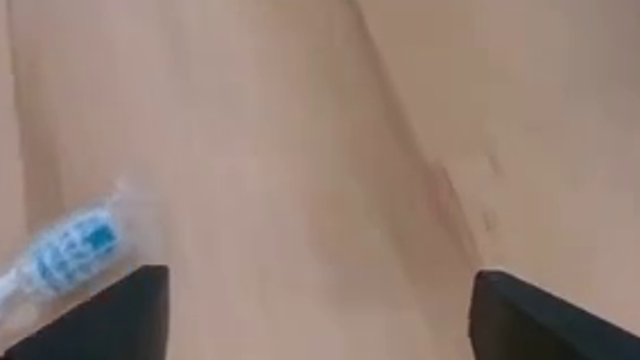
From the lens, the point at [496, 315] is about 0.10 m away.
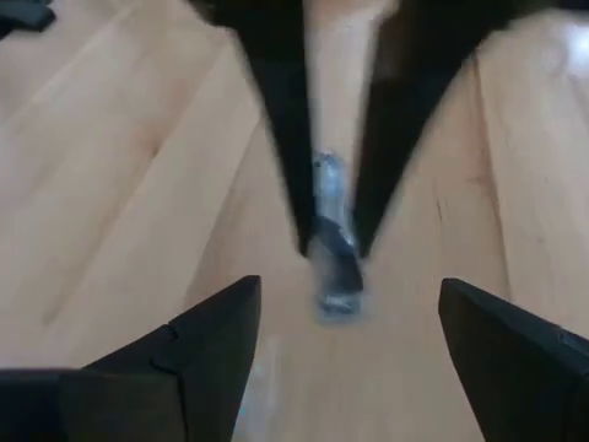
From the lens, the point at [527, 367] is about 0.07 m away.
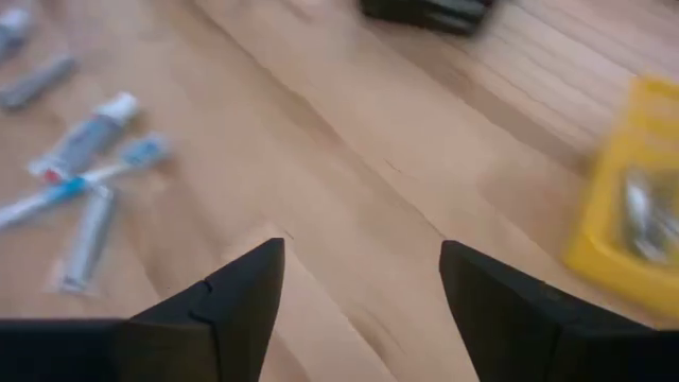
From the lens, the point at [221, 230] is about 0.27 m away.
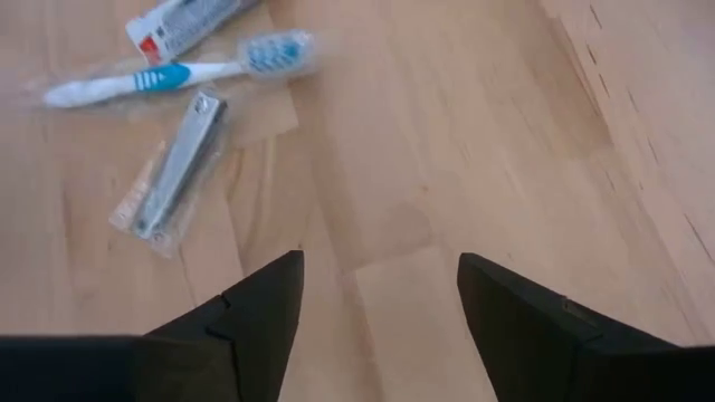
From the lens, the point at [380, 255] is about 0.17 m away.
